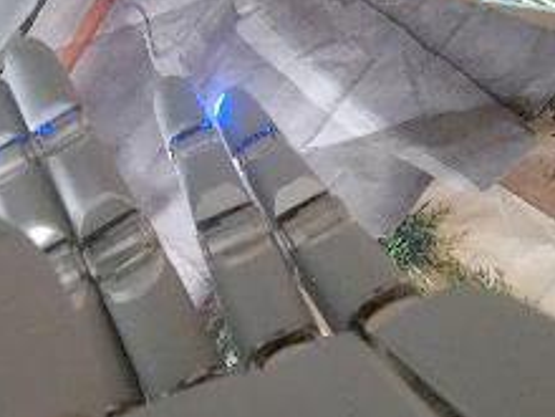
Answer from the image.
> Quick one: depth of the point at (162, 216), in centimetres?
73.8
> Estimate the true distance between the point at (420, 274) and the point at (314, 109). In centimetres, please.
22.9
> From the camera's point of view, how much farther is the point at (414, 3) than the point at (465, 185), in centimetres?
9.4
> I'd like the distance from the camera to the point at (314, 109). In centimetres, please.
69.8
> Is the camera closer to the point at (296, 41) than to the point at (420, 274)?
no
